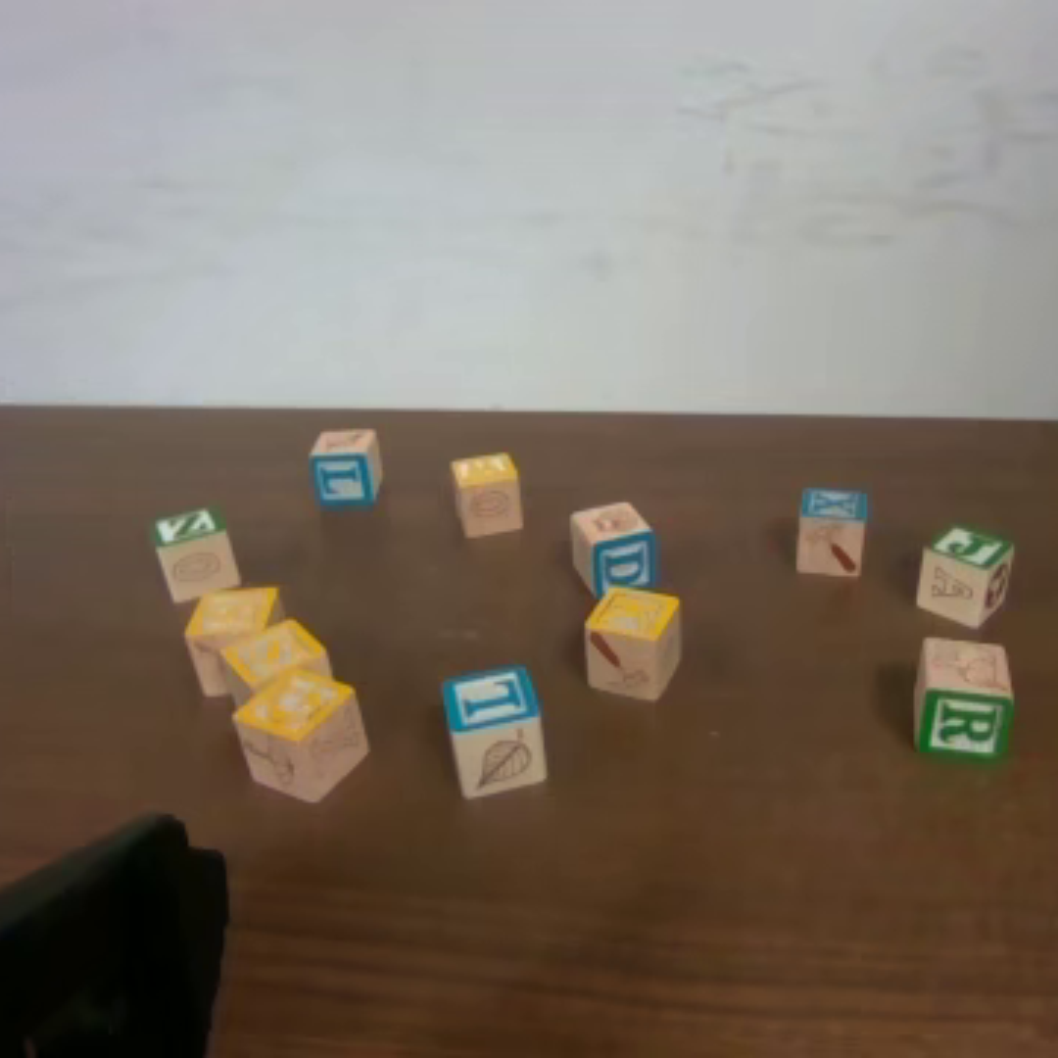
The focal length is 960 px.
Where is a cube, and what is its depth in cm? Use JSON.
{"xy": [298, 721], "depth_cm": 32.6}
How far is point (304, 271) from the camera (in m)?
0.60
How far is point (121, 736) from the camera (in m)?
0.37
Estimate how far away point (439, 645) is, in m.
0.41
